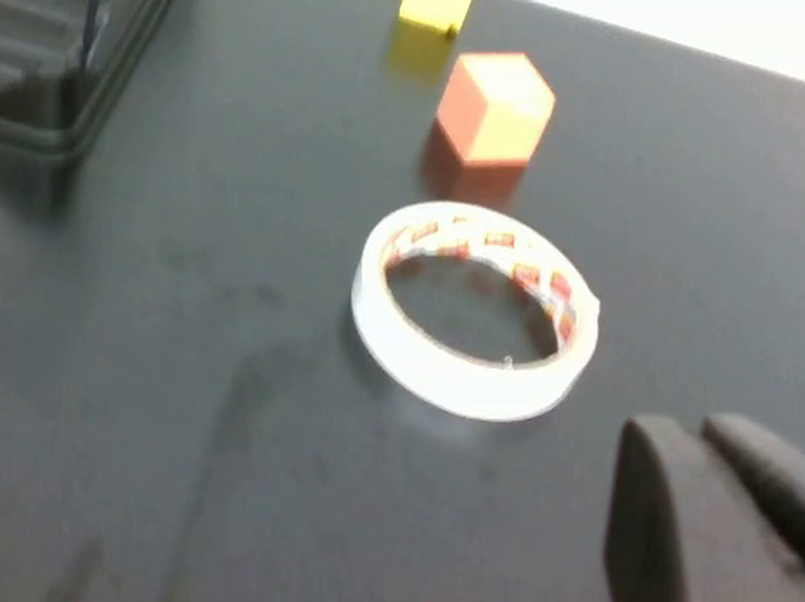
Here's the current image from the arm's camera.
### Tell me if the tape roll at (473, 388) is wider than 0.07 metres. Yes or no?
Yes.

